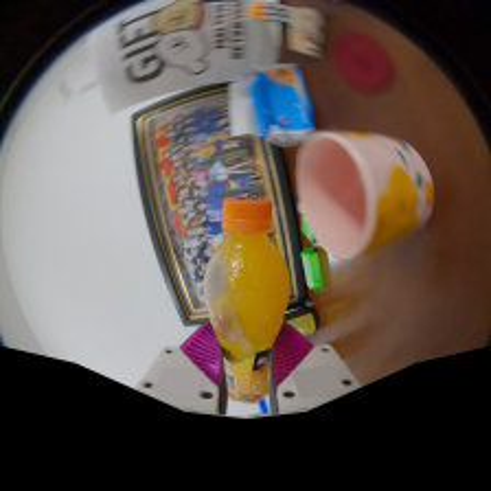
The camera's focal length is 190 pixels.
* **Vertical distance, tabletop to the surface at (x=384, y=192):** 8.5 centimetres.
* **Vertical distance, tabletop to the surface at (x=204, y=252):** 23.0 centimetres.
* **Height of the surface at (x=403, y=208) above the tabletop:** 6.3 centimetres.
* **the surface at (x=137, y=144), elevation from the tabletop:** 34.1 centimetres.
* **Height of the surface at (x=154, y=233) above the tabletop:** 34.0 centimetres.
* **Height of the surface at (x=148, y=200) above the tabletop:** 33.5 centimetres.
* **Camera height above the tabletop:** 17.4 centimetres.
